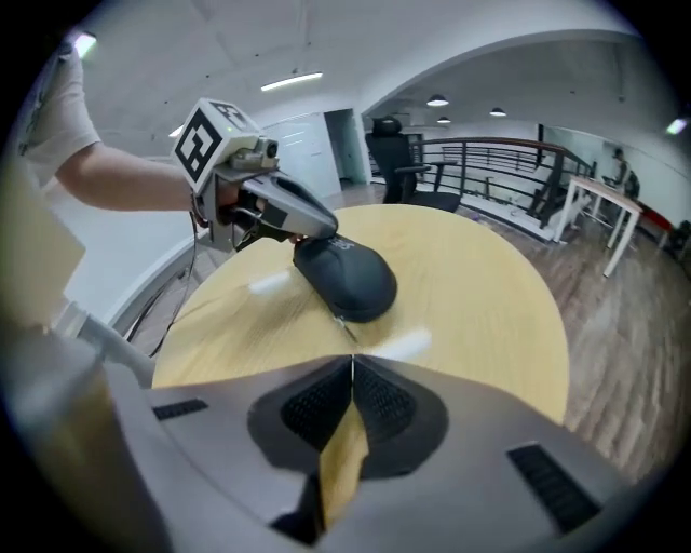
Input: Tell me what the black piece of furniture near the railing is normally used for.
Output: It is an office chair, normally used for sitting on, such as at a desk.
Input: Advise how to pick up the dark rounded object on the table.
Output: Grip it gently across its narrower width and lift it slowly so it doesn't slip.
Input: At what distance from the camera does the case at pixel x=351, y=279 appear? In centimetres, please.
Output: 13.8 cm
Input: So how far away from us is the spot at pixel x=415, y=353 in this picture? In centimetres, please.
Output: 11.7 cm
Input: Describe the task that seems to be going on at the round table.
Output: Someone seems to be using hand-held grippers to handle a black case-like object on the table.
